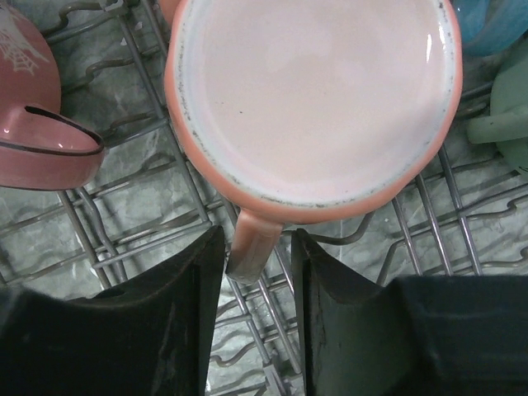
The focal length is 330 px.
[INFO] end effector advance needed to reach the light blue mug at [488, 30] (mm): 38
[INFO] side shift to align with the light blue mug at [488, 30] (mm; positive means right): 82
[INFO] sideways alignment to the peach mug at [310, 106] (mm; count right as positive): 13
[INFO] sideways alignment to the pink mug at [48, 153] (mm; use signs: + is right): -75
